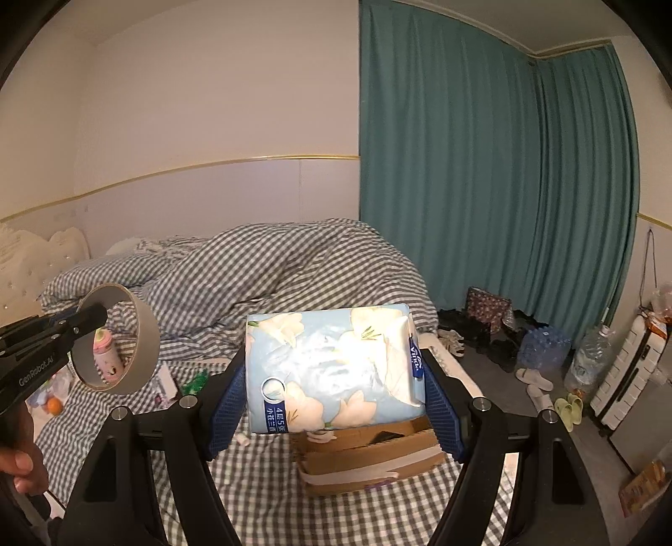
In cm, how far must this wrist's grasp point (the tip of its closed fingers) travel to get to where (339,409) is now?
4.3

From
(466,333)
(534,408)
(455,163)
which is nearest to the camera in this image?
(534,408)

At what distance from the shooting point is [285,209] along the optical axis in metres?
1.361

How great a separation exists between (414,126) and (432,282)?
3.487 ft

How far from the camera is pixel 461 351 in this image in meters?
1.478

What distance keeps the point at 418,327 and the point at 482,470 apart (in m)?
0.631

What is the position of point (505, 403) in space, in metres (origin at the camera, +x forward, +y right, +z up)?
(1.071, 0.920, -0.658)

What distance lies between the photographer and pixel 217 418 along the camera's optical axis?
6.6 cm

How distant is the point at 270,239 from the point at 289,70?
3.723 ft

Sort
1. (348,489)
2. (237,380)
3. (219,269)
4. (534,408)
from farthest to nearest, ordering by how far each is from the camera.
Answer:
(534,408)
(219,269)
(348,489)
(237,380)

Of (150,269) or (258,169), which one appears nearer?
(150,269)

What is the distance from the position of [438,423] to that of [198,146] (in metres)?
1.570

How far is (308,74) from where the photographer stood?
3.548 ft

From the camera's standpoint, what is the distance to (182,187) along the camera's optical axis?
1221 mm

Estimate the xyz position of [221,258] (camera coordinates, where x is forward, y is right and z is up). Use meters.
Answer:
(0.590, -0.278, 0.056)

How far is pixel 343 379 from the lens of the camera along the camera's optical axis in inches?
3.60

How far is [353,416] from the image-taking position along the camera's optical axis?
87mm

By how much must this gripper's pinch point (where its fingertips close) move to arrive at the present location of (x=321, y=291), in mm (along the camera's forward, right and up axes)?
(498, -35, 13)

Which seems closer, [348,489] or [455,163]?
[348,489]

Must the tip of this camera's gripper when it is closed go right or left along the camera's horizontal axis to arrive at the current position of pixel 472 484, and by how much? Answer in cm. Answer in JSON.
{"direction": "right", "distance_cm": 3.1}

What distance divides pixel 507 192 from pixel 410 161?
0.832 metres

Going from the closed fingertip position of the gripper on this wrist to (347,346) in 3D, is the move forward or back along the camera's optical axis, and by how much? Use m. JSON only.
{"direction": "back", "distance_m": 0.032}

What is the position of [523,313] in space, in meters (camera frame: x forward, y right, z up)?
(1.889, 1.689, -0.281)

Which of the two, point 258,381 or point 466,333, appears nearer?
point 258,381

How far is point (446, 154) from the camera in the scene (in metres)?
1.392

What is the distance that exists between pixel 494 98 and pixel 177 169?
2.138m

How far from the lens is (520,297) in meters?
1.861
